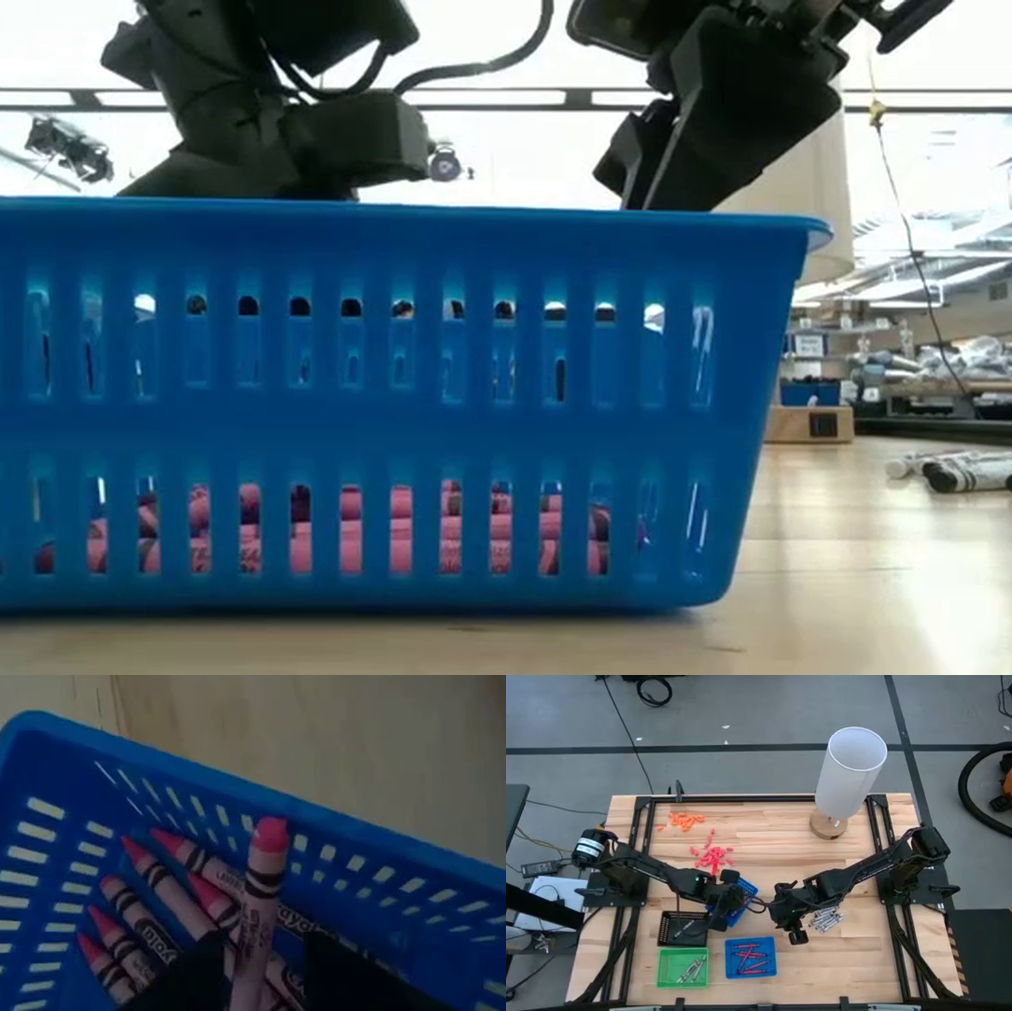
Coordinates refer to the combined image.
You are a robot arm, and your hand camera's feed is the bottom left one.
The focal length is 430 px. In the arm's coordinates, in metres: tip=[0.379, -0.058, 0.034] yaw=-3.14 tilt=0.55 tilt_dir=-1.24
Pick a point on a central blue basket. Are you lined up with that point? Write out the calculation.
Central blue basket: pixel (57, 793)
Going straight down, the gripper lands at: (271, 952)
Offset right in the image ≈ -0.057 m
Offset up in the image ≈ 0.043 m
Image right, in the arm's axes = (cos(yaw), sin(yaw)) = (cos(-3.14), sin(-3.14)) = (-1.000, -0.002)
Image up, in the arm's axes = (-sin(yaw), cos(yaw)) = (0.002, -1.000)
Move = offset right × image right + offset up × image up = -0.057 × (-1.000, -0.002) + 0.043 × (0.002, -1.000) = (0.057, -0.043) m
New position = tip + move = (0.379, -0.058) + (0.057, -0.043) = (0.436, -0.101) m
Length of the move = √(0.057² + (-0.043)²) = 0.071 m
Lined up (within 0.02 m)? 0.071 ≥ 0.02, so no
